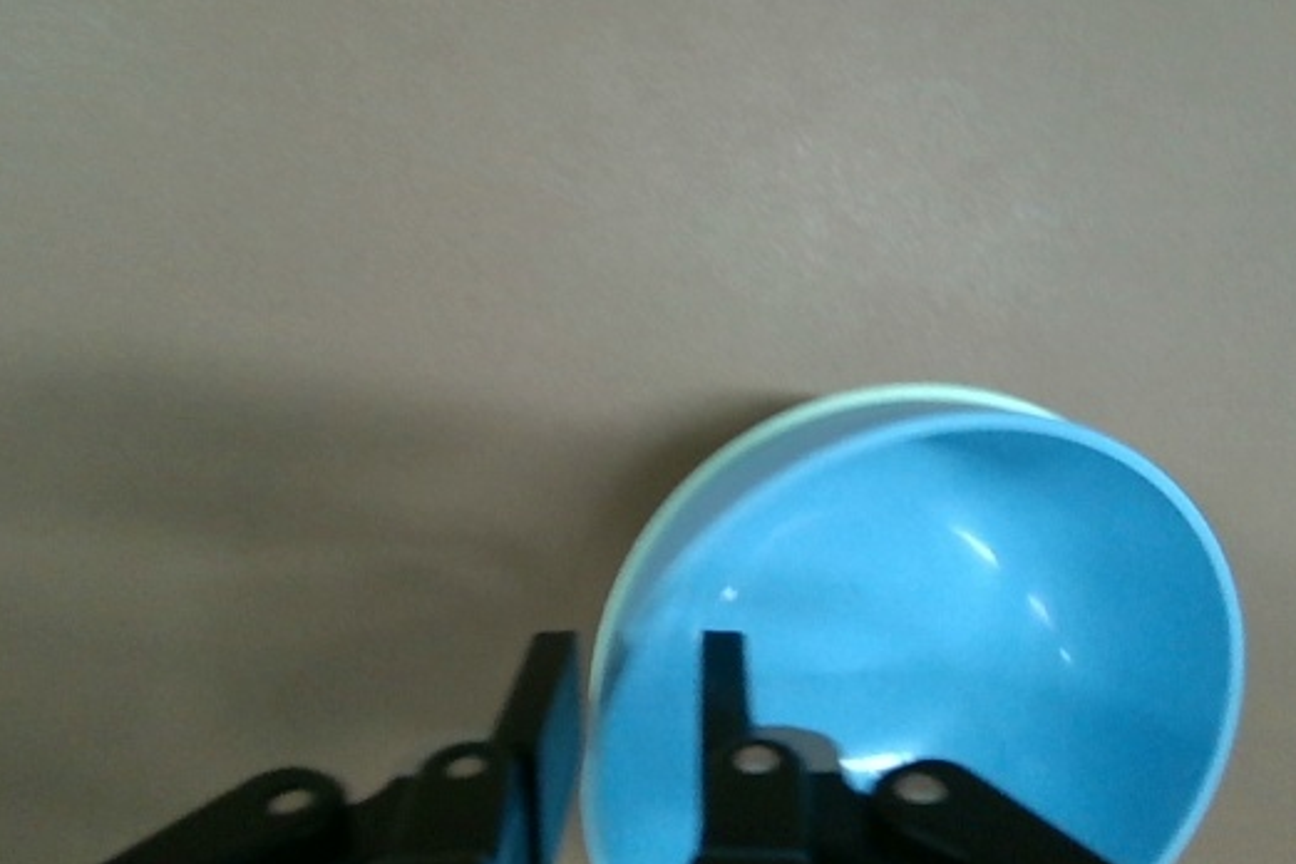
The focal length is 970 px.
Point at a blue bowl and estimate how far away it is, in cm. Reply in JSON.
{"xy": [959, 579], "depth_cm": 22.3}
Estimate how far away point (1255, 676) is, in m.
0.272
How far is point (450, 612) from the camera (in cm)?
24.5
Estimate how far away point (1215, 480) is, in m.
0.268
